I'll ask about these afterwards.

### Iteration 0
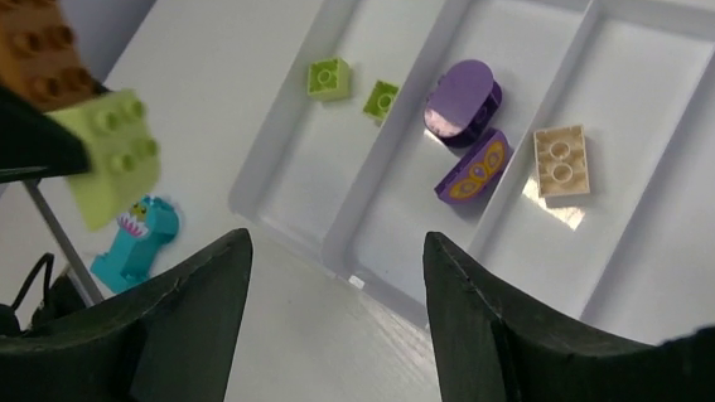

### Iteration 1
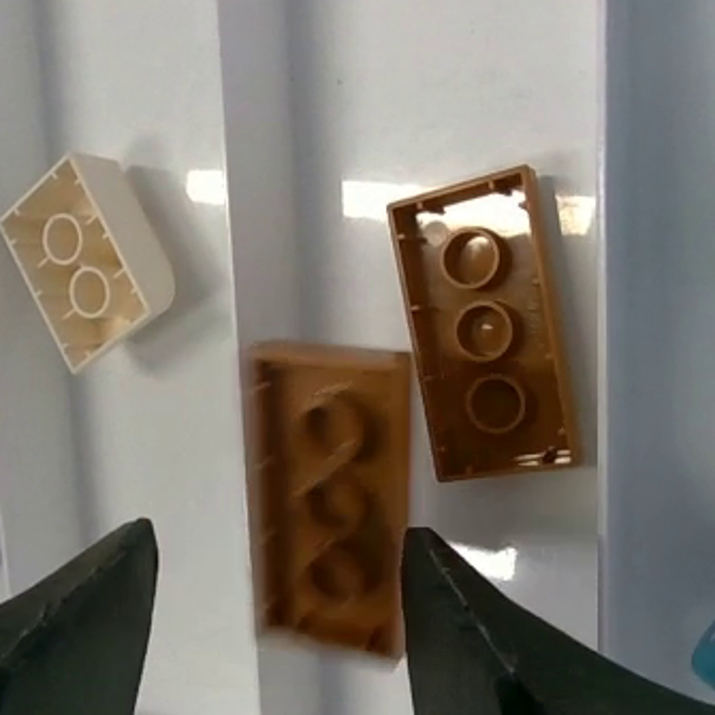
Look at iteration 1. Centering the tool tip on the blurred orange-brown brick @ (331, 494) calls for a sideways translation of 1.1 centimeters to the right.
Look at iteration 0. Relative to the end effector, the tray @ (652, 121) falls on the right.
